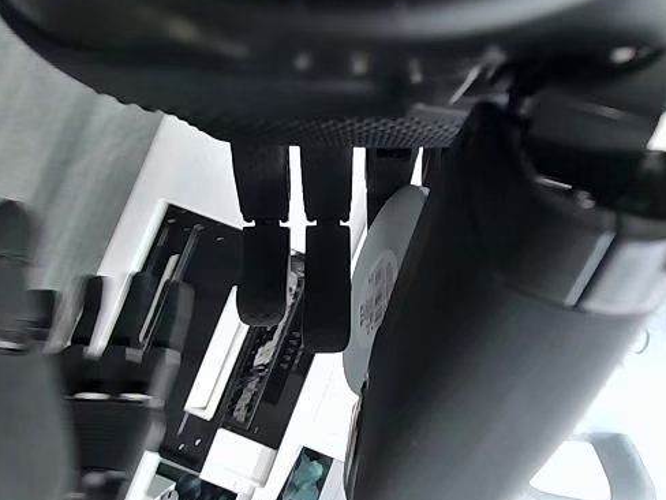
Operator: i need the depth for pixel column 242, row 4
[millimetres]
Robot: Roughly 47 millimetres.
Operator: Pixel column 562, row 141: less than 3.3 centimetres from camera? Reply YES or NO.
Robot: NO.
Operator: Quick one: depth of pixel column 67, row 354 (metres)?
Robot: Roughly 0.218 metres.
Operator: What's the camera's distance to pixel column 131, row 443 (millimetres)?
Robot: Roughly 186 millimetres.
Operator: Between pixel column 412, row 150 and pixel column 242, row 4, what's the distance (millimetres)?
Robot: Roughly 75 millimetres.
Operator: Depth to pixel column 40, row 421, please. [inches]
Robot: Roughly 5.3 inches.
